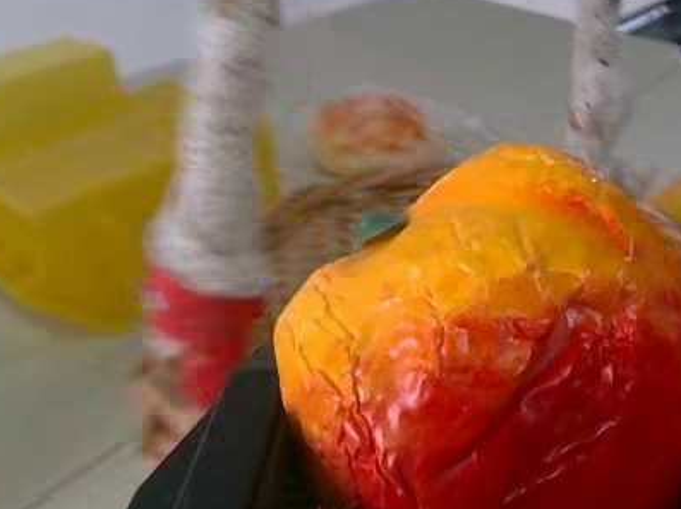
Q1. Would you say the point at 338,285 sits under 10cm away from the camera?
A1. Yes

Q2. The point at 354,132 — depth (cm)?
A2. About 48.8cm from the camera.

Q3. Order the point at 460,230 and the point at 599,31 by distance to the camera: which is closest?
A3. The point at 460,230.

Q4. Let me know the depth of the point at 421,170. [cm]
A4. Estimated at 30.3cm.

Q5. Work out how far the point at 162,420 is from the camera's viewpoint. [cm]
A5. About 16.4cm from the camera.

